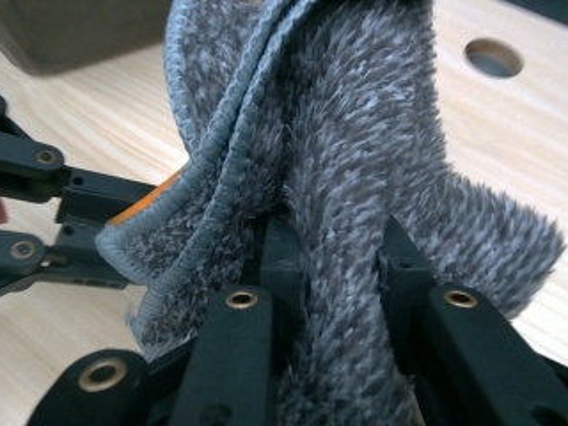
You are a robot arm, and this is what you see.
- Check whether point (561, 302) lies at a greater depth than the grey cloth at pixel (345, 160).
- Yes.
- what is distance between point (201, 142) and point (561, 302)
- 0.234 meters.
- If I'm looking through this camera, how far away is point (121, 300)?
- 0.209 meters.
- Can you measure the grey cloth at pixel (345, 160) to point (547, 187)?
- 0.243 meters.
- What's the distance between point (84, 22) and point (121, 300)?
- 0.196 meters.
